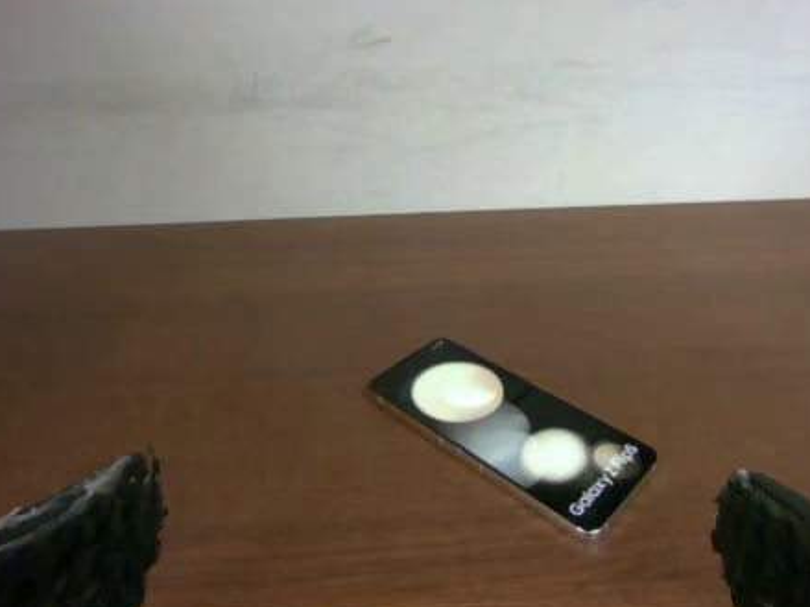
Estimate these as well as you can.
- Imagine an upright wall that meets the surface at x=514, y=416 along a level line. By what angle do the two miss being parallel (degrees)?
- approx. 89 deg
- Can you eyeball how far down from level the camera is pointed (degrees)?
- approx. 32 deg
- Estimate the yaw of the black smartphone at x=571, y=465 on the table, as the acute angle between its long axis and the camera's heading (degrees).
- approx. 40 deg
